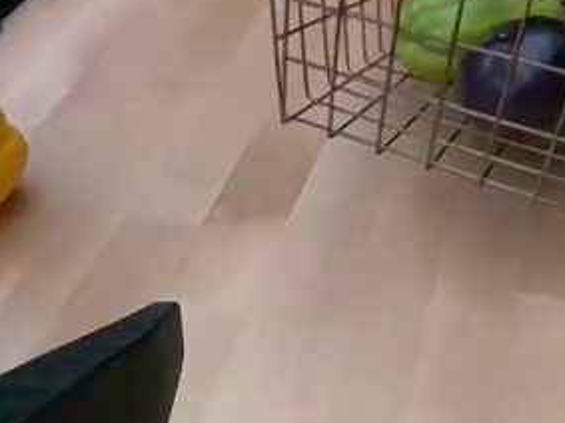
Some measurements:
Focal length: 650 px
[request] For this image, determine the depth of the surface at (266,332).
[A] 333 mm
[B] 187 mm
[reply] A
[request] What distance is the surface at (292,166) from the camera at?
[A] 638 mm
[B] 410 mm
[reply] B
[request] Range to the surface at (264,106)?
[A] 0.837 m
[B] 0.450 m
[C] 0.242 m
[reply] B
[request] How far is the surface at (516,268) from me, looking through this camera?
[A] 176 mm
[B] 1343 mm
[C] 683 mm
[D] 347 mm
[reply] D
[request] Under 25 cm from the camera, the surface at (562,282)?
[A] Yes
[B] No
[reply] B
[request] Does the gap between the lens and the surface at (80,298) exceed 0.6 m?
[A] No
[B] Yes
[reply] A
